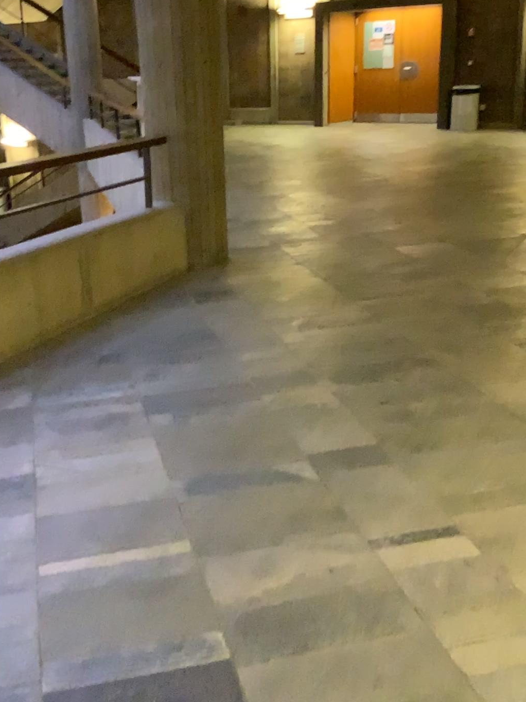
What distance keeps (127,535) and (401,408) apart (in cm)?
133

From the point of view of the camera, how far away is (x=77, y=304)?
4.51 meters

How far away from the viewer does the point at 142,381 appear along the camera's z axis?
3.71 metres

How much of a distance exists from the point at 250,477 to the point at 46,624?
3.04 feet

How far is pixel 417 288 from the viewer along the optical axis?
492cm

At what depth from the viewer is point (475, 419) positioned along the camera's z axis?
3.28m

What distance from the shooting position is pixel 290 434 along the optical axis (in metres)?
3.18

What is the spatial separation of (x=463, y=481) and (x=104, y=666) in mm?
1362

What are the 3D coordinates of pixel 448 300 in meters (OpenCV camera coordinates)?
(1.05, -0.29, 4.71)

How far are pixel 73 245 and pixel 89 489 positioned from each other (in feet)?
6.46

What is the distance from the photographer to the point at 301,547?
248cm

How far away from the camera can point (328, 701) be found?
6.32ft

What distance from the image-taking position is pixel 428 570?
237 centimetres

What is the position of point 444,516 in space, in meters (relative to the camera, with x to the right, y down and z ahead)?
(0.56, 0.51, 2.63)

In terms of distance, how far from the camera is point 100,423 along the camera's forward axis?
10.9 feet

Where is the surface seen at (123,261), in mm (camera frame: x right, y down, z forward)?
(-835, -536, 4876)

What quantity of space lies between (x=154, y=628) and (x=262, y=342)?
214 cm
